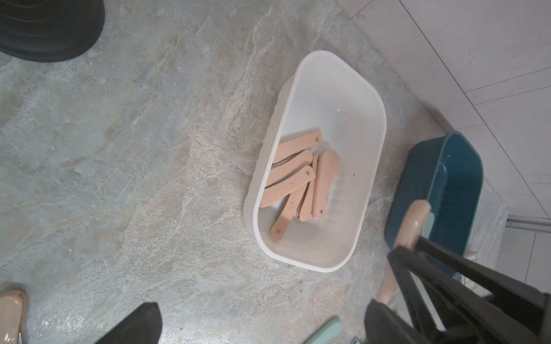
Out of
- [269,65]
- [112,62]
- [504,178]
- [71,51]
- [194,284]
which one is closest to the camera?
[71,51]

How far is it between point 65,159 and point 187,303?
19.7 cm

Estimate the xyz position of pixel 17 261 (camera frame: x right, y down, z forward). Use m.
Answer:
(-0.236, 0.076, 0.185)

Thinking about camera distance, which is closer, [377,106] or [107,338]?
[107,338]

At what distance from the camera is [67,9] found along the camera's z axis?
200 millimetres

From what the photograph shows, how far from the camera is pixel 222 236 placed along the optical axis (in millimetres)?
280

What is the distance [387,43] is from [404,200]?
0.866 feet

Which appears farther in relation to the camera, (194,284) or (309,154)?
(309,154)

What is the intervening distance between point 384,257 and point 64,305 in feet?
1.561

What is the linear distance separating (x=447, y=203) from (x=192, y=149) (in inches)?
20.59

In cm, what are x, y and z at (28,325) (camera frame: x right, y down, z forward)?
(-23.2, 13.4, 18.7)

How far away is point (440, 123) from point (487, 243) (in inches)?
14.94

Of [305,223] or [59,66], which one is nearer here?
[59,66]

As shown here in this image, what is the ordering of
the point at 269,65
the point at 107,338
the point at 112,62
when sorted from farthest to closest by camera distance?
the point at 269,65
the point at 112,62
the point at 107,338

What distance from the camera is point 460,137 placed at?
0.426 meters

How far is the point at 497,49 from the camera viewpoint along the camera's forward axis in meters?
0.367

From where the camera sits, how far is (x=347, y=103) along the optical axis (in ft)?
1.156

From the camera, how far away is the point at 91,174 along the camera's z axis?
0.703ft

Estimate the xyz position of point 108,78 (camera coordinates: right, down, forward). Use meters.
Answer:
(-0.172, -0.090, 0.224)

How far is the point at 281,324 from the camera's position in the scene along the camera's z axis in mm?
321

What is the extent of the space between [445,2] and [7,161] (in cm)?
55.3

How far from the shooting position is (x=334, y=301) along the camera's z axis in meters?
0.370

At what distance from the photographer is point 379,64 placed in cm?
41.9
